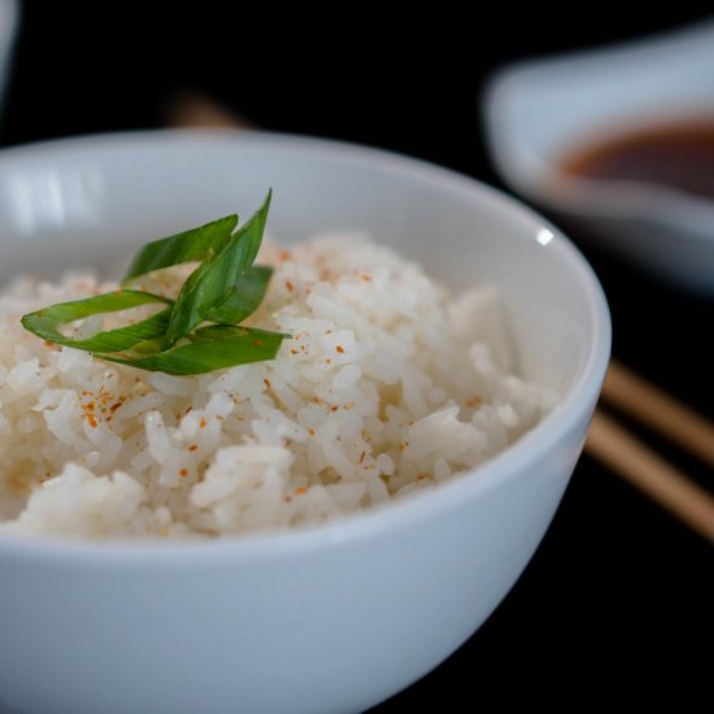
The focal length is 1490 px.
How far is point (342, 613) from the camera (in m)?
0.202
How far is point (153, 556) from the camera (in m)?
0.190
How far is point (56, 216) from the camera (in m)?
0.304
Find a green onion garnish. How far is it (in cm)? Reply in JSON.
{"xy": [191, 312], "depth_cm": 24.1}
